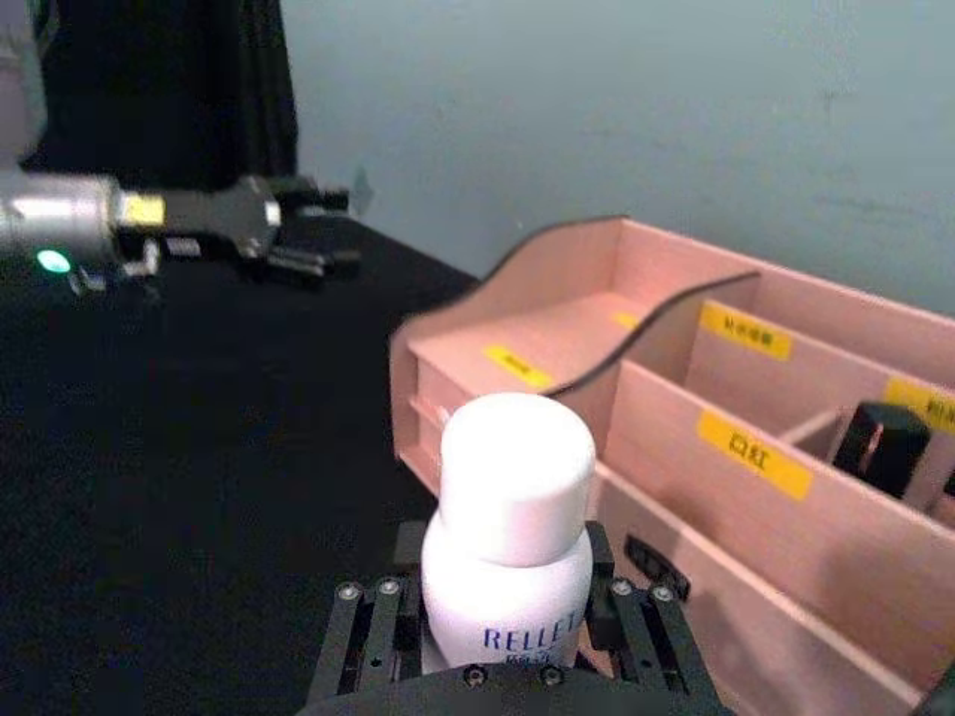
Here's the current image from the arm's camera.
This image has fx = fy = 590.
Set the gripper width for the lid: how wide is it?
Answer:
3.0cm
